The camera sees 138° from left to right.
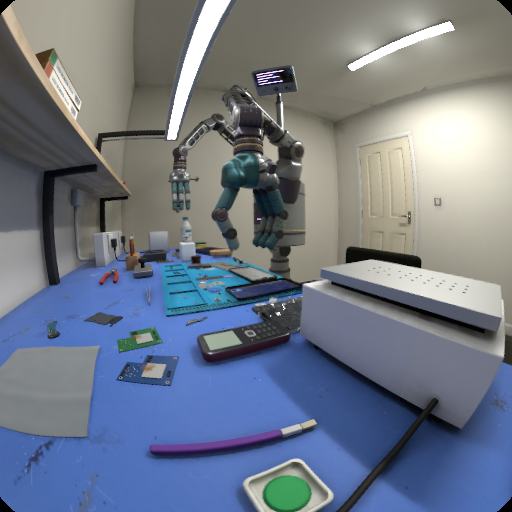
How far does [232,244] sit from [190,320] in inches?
10.72

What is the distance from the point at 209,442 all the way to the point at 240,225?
230.7 cm

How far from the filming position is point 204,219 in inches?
85.31

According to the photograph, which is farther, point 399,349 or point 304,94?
point 304,94

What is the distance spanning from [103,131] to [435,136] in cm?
298.8

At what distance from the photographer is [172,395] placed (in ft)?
0.49

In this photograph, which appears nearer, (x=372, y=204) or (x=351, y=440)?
(x=351, y=440)

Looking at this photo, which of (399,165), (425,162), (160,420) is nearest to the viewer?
(160,420)

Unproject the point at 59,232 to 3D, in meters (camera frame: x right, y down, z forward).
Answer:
(-0.700, -0.084, 0.522)

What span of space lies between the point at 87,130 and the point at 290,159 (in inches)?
44.05

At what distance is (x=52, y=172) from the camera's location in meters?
0.38

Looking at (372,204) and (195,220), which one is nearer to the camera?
(195,220)

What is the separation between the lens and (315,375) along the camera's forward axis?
0.591 ft

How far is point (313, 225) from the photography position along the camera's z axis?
2.82 meters

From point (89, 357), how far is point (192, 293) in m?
0.26

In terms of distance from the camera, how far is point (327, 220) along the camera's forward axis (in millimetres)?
2925

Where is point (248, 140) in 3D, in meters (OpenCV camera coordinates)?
(-0.019, -0.297, 0.490)

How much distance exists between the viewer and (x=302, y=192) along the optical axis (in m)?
1.27

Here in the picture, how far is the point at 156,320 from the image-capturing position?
29.8 cm

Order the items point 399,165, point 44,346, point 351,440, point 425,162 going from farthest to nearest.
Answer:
1. point 399,165
2. point 425,162
3. point 44,346
4. point 351,440

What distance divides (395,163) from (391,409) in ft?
9.07

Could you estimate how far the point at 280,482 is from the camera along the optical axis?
7.1cm

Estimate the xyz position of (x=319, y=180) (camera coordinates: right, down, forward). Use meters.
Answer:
(0.896, -1.065, 2.772)
